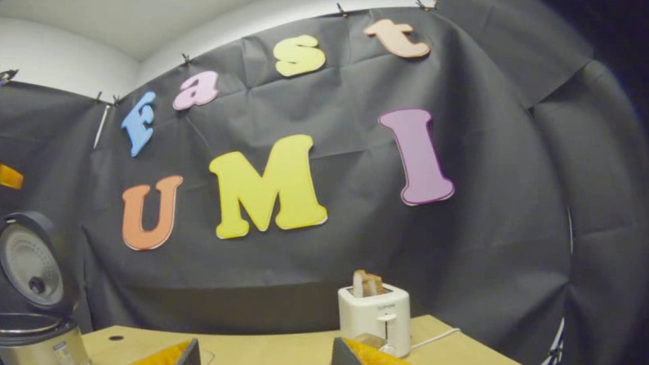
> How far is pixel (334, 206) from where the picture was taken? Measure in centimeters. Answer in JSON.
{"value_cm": 71.3}
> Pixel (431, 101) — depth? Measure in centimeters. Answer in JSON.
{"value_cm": 74.6}
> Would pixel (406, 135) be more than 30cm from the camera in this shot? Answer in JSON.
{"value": true}
